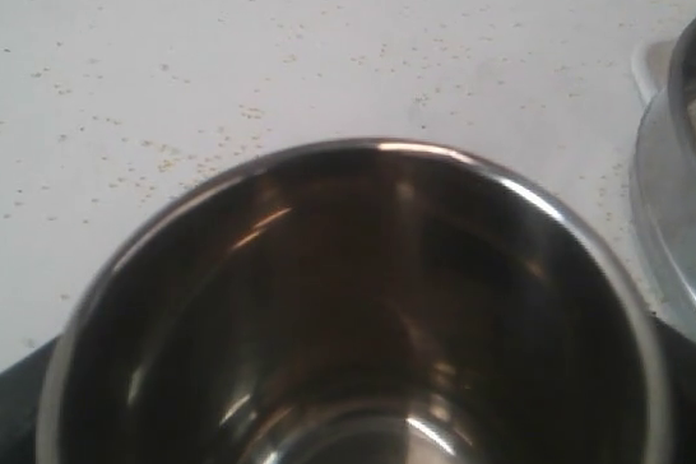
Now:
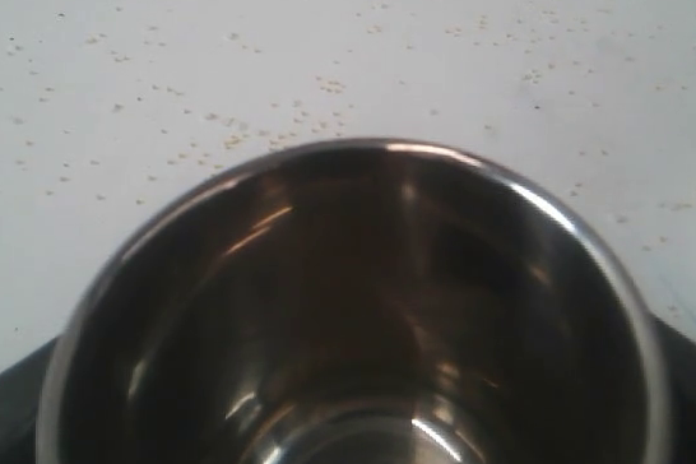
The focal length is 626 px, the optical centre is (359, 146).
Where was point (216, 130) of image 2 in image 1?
[150, 156]
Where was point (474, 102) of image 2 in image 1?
[372, 123]
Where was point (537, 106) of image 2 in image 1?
[423, 125]
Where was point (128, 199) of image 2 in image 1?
[76, 219]
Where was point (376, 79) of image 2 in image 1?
[290, 105]
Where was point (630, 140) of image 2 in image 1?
[495, 153]
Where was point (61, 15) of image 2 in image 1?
[6, 51]
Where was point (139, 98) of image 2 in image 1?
[82, 128]
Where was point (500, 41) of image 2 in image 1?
[397, 67]
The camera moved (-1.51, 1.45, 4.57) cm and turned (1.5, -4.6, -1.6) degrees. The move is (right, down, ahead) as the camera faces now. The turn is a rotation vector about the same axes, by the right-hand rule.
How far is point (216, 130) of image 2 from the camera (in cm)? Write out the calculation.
Match in image 1: (150, 156)
Lens distortion: small
With the camera's turn undone = (150, 156) rotated by (-1.5, 4.6, 1.6) degrees = (204, 167)
Disparity in y = 167 - 130 = 37 px
Pixels from centre = 167 - 146 = 21 px
Depth = (focal length · move down - pixels from centre · move ahead) / disparity = (626 · 1.45 - 21 · 4.57) / 37 = (907.7 - 95.97) / 37 = 811.73 / 37 = 21.9 cm
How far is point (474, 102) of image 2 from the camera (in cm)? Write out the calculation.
Match in image 1: (372, 123)
Lens distortion: small
With the camera's turn undone = (372, 123) rotated by (-1.5, 4.6, 1.6) degrees = (423, 140)
Disparity in x = 423 - 474 = -51 px
Pixels from centre = 423 - 359 = 64 px
Depth = (focal length · move right - pixels from centre · move ahead) / disparity = (626 · (-1.51) - 64 · 4.57) / (-51) = (-945.26 - 292.48) / (-51) = -1237.74 / (-51) = 24.3 cm
